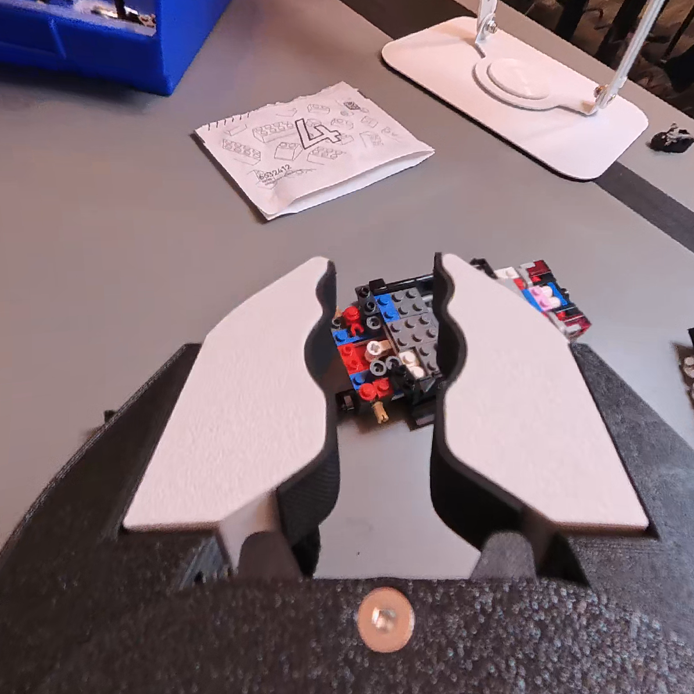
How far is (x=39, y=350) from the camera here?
8.87 inches

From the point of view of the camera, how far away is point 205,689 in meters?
0.050

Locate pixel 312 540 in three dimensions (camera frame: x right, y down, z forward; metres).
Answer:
(-0.012, 0.074, 0.198)

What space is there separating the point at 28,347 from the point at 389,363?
6.39 inches

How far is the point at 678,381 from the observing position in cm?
25.7

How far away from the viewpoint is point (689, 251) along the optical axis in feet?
1.031

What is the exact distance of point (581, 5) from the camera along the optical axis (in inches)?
61.29

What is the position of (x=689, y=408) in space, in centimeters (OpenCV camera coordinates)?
(19.0, 3.2, 24.8)

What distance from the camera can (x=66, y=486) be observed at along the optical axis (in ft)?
0.241

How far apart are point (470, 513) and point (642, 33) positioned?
0.395 meters

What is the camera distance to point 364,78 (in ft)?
1.225

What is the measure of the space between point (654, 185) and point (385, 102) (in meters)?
0.232

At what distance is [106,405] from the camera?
0.216m

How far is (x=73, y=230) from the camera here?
0.853ft

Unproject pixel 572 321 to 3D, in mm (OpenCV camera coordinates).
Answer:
(123, -16, 244)

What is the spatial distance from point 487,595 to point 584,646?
0.010 meters
